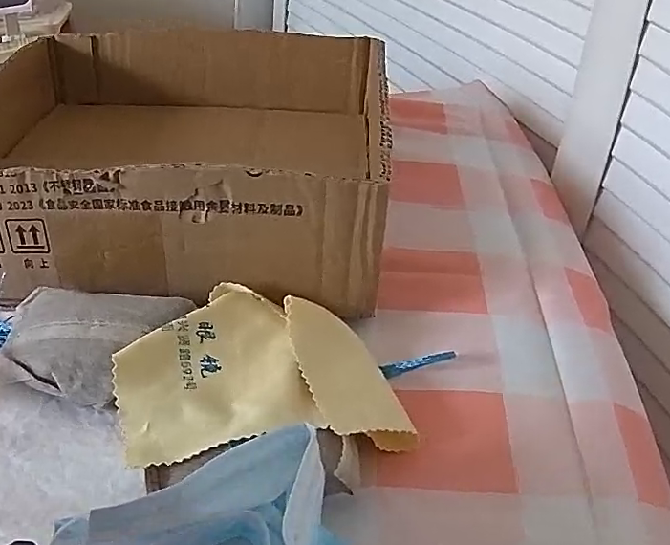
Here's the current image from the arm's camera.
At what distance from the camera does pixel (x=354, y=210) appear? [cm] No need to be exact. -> 31 centimeters
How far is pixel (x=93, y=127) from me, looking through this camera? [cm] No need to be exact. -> 49 centimeters
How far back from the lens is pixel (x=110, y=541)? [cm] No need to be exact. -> 20 centimeters
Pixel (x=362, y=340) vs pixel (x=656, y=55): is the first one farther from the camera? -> nope
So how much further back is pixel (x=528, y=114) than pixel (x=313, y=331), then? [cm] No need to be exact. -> 31 centimeters
